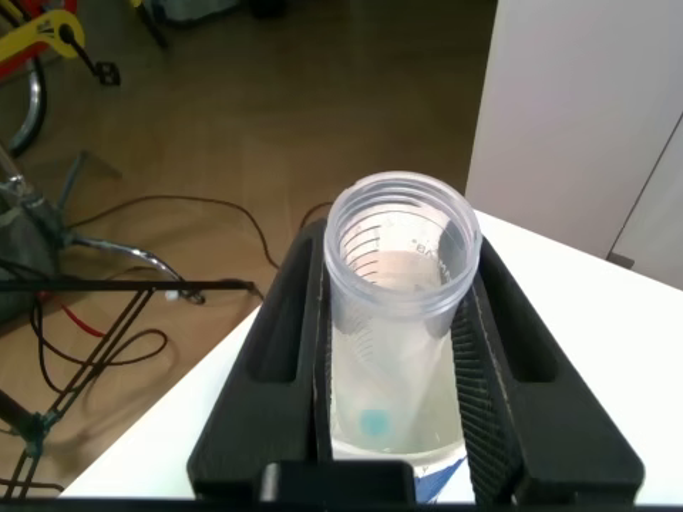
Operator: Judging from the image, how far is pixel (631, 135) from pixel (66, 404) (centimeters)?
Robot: 129.8 centimeters
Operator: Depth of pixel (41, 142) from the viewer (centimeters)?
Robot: 188.5 centimeters
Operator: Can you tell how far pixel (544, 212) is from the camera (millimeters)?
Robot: 1060 millimeters
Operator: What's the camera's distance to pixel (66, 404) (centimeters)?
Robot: 97.0 centimeters
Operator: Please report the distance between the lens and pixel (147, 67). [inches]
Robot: 90.0 inches
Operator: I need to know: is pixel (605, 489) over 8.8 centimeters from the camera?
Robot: no
